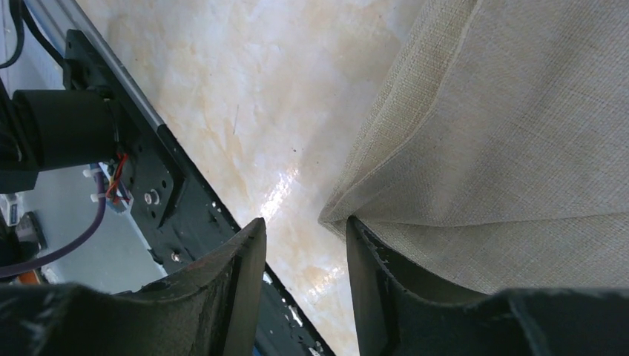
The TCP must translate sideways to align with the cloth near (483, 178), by 6.8 centimeters to the right.
